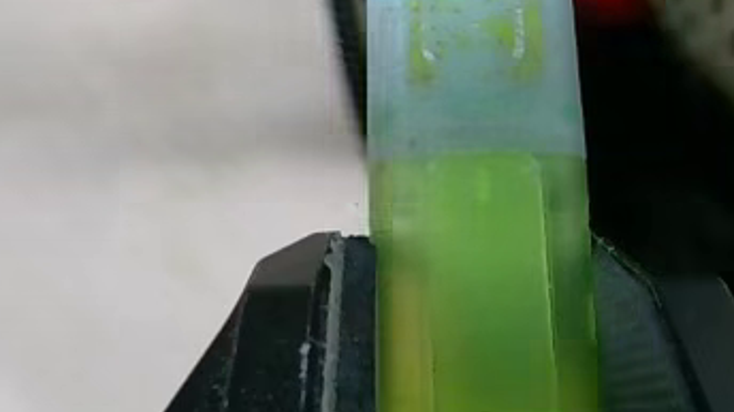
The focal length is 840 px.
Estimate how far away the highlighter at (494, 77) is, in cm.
9.6
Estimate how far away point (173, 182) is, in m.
0.207
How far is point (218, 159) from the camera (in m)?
0.207
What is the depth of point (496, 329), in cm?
8.5
